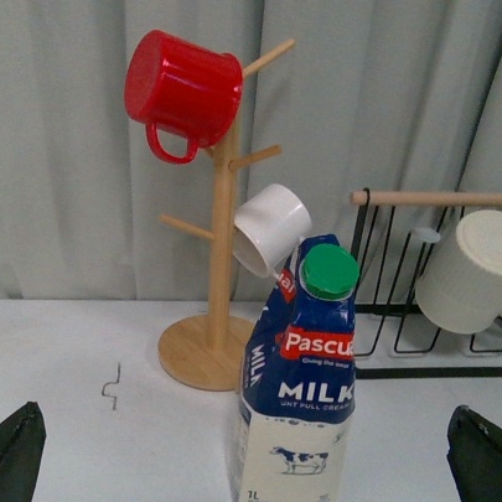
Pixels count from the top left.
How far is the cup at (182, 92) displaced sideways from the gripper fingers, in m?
Left: 0.015 metres
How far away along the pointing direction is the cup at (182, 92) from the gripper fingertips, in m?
Approx. 0.305 metres
